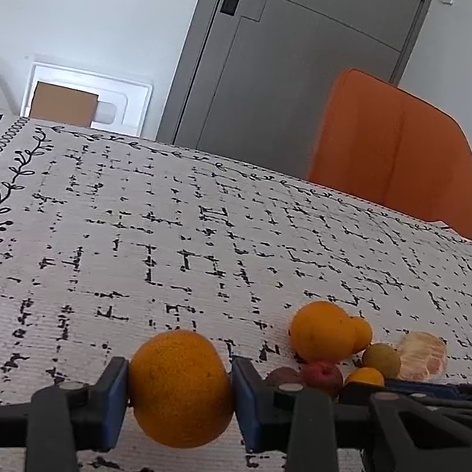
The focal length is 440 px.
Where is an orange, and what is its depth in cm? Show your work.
Location: (178, 382)
Opposite edges: (165, 332), (194, 447)
Apparent size = √((194 − 165)² + (447 − 332)²) = 119 px
Actual size ≈ 3.8 cm
Distance = focal length × actual size ÷ apparent size = 440 × 3.8 ÷ 119 = 14.1 cm
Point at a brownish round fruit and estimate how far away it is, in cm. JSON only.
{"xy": [379, 355], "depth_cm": 24.2}
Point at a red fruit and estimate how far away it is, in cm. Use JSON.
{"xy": [320, 374], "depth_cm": 21.8}
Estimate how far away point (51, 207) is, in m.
0.305
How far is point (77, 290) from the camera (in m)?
0.236
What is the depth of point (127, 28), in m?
1.433
